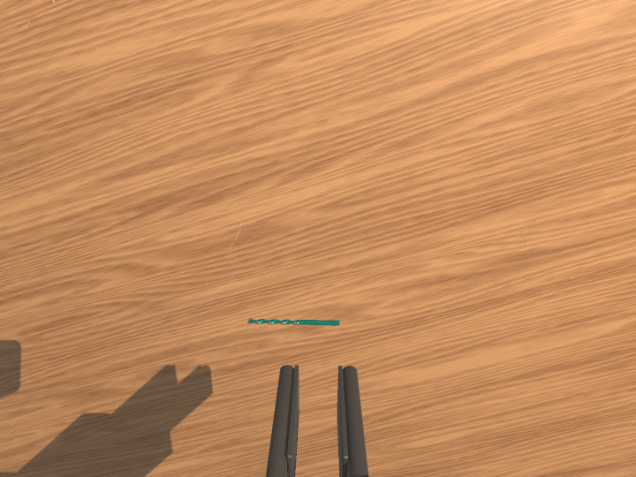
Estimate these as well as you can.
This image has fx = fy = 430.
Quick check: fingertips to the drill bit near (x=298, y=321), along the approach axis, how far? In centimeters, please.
10.1
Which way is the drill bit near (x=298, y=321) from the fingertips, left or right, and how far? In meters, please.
0.013 left
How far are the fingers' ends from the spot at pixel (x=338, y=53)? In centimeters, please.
15.1
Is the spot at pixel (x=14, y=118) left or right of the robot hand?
left
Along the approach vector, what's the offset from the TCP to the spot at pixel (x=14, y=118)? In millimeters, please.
97
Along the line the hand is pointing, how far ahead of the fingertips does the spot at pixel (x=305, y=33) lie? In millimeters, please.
99
